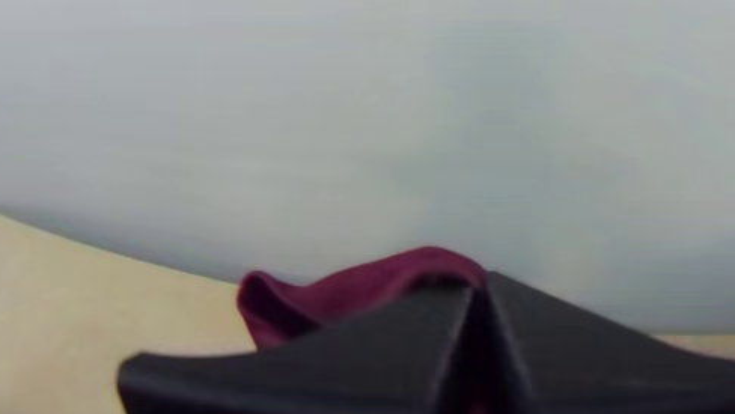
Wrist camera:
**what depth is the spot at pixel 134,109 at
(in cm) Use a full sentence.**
The camera sees the spot at pixel 134,109 at a depth of 40.7cm.

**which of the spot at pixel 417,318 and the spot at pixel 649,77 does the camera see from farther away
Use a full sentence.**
Comparing the spot at pixel 417,318 with the spot at pixel 649,77, the object at greater depth is the spot at pixel 649,77.

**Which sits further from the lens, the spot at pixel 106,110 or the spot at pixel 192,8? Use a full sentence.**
Between the spot at pixel 106,110 and the spot at pixel 192,8, the one that lies farther from the camera is the spot at pixel 106,110.

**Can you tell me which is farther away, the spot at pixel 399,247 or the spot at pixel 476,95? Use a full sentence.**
Comparing the spot at pixel 399,247 with the spot at pixel 476,95, the object at greater depth is the spot at pixel 399,247.

